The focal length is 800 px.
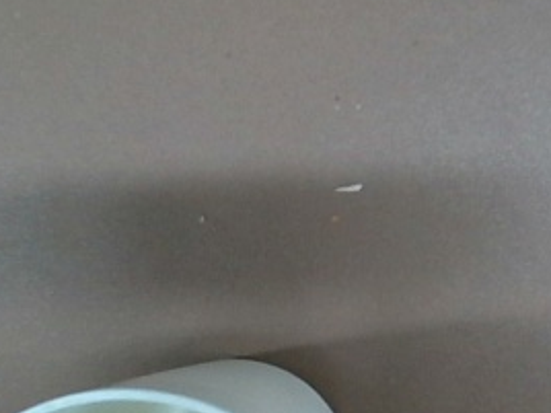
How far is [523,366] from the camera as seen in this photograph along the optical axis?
0.631 ft

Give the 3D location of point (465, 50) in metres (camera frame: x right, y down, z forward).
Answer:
(0.048, -0.039, 0.196)

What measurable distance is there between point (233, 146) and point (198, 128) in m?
0.010

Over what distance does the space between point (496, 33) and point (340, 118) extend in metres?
0.044

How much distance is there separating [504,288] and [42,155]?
0.406ft

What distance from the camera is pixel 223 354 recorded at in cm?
20.8

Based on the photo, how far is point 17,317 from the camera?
21.9 cm

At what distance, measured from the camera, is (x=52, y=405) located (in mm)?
132

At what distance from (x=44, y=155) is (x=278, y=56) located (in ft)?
0.217

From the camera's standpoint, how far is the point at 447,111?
19.6 centimetres

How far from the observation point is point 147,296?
212 mm

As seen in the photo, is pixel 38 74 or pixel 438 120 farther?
pixel 38 74

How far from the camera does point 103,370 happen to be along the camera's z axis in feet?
0.703

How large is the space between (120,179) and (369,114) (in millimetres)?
66

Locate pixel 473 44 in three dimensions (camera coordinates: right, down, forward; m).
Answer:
(0.050, -0.041, 0.195)

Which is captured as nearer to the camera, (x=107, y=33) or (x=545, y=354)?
(x=545, y=354)

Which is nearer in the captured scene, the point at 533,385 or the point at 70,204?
the point at 533,385

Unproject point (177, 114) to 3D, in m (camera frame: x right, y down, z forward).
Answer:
(-0.024, -0.023, 0.210)

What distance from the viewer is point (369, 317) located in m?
0.200

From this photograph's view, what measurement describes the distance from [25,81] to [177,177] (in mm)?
47

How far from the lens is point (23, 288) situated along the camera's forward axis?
219 millimetres
